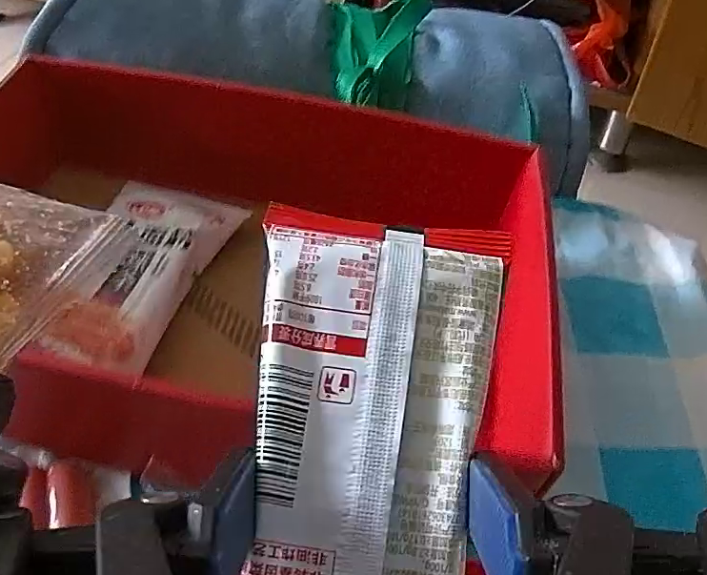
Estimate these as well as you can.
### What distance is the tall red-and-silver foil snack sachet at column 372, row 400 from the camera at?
142 mm

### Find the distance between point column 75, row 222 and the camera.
174 mm

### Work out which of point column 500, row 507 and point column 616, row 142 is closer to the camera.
point column 500, row 507

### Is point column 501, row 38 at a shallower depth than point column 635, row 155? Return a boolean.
true

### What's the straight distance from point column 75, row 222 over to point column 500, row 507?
127 mm

